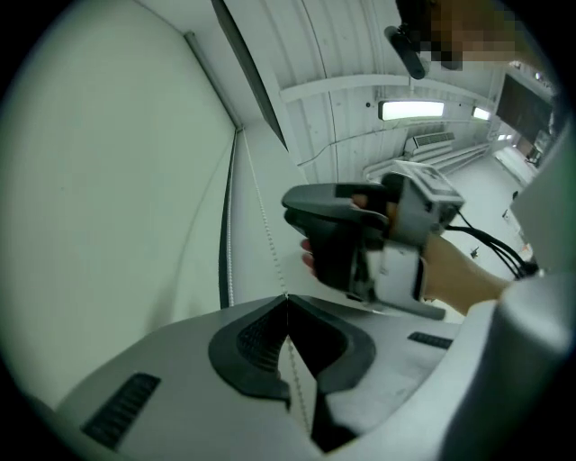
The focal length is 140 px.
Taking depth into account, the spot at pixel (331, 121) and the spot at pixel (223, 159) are 1.464 m apart.
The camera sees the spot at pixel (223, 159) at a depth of 0.435 m.
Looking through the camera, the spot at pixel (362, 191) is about 0.118 m away.
